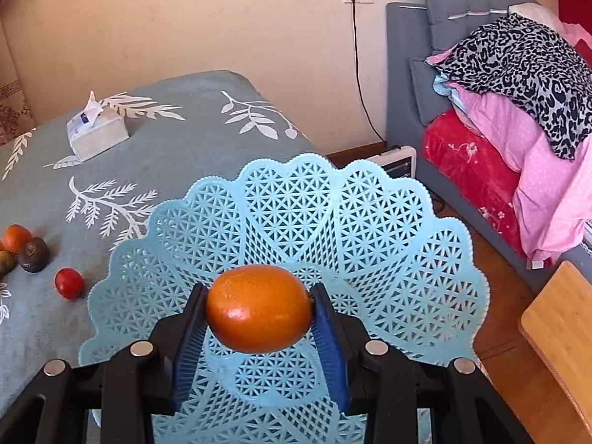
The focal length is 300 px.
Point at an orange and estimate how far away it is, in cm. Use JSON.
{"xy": [258, 307], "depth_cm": 10.1}
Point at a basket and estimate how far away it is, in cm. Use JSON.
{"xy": [258, 439], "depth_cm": 11.8}
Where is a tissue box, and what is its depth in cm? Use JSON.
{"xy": [95, 129], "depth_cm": 39.9}
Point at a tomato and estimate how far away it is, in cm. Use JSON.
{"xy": [68, 281], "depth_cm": 21.2}
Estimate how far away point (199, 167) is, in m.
0.341
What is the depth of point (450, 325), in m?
0.115
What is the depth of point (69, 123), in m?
0.455
